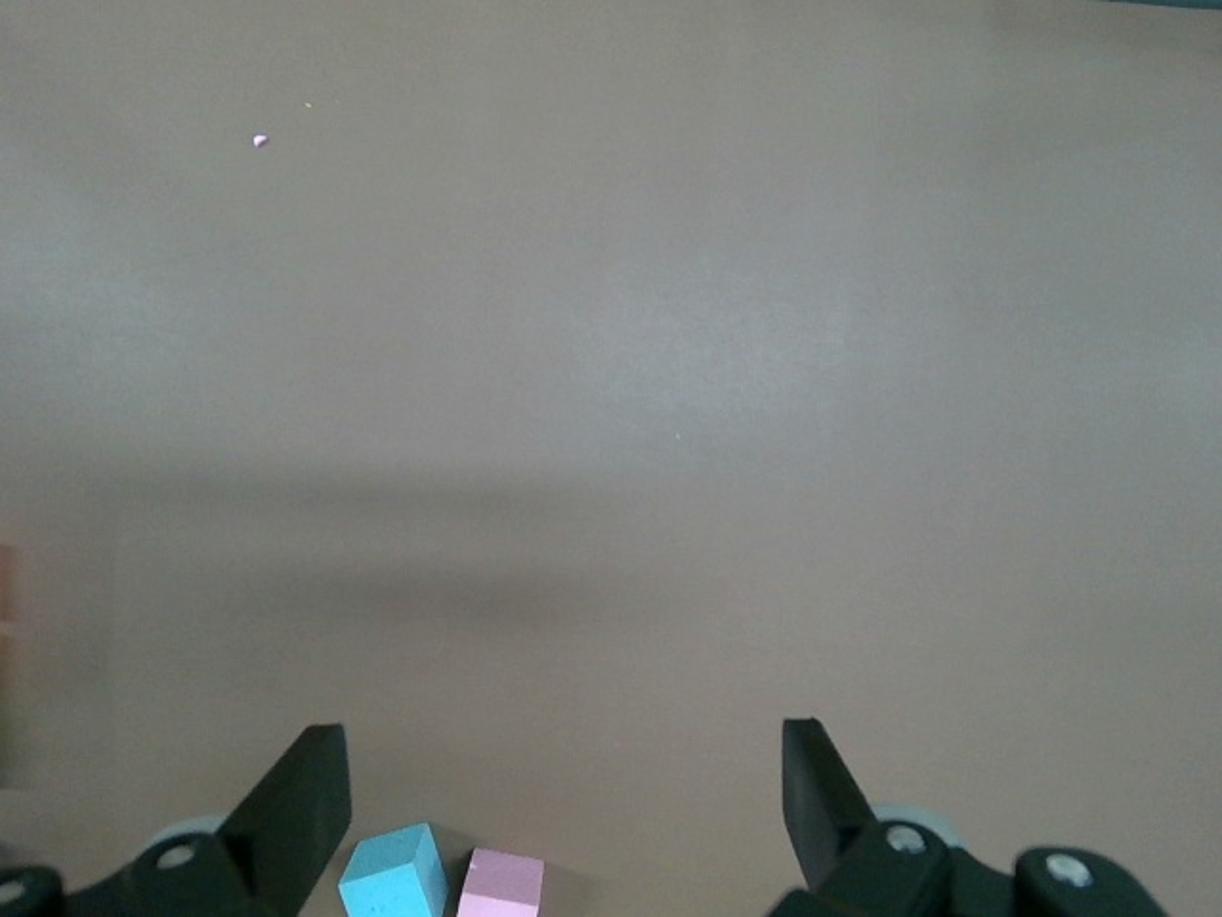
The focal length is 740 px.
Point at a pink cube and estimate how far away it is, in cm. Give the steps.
Position in the image: (501, 885)
Edges: (464, 881), (542, 889)
Size in pixels = √((542 − 464)² + (889 − 881)²) = 78 px
True size ≈ 6.1 cm
Depth = focal length × true size / size in pixels = 740 × 6.1 / 78 = 57.9 cm
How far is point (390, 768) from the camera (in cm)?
60.0
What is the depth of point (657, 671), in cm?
59.9
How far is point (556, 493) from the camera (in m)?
0.587
